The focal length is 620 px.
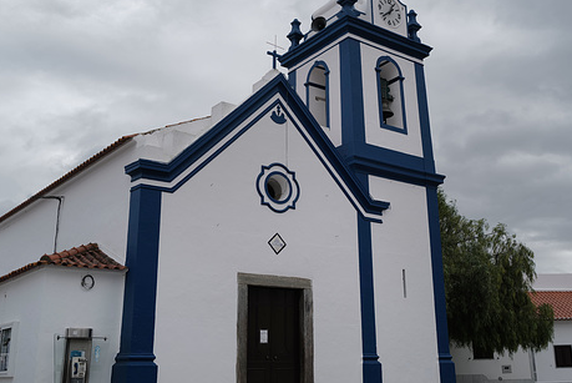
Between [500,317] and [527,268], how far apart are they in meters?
2.25

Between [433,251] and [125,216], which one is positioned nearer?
[125,216]

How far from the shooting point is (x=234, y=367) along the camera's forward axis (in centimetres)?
1094

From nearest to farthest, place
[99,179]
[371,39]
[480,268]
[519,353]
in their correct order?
[99,179]
[371,39]
[480,268]
[519,353]

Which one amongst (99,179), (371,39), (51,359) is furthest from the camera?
(371,39)

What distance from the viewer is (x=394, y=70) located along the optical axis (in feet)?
52.8

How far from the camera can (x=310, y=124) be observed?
43.3ft

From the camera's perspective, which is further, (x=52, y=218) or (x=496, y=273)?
(x=496, y=273)

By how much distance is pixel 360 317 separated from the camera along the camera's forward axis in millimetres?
12941

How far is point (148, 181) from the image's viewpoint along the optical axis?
10.8 metres

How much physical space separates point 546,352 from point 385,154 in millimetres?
17500

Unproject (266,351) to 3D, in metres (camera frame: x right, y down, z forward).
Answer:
(-0.37, 2.97, 11.66)

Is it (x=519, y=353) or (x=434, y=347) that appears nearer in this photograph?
(x=434, y=347)

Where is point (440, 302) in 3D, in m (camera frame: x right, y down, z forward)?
(3.64, 2.61, 14.54)

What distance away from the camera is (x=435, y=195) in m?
15.6

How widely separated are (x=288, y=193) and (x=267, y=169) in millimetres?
680

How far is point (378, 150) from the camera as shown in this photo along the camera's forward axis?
14.8 meters

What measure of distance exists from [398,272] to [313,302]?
2.67 m

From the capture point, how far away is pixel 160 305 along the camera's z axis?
10.4 meters

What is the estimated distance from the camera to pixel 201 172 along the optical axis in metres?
11.4

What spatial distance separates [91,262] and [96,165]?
304 centimetres

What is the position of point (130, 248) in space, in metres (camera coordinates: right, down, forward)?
(-2.63, 0.97, 10.63)

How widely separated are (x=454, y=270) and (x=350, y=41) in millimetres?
8157
